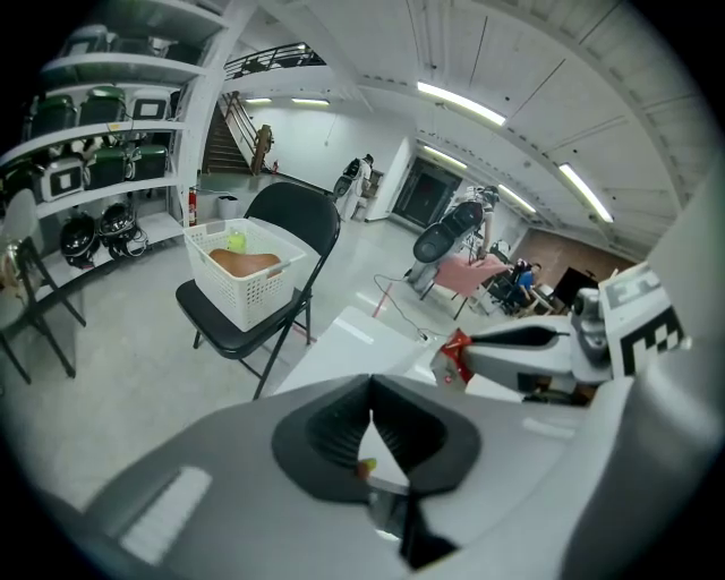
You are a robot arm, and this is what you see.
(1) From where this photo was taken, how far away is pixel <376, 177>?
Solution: ~3.64 metres
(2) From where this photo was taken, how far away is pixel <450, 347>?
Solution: ~0.16 metres
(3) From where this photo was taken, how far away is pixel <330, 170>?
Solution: ~3.92 metres
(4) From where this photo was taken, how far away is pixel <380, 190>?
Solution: ~3.78 metres
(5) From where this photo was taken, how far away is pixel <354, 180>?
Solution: ~3.06 metres
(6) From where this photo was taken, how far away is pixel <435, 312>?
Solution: ~1.87 metres
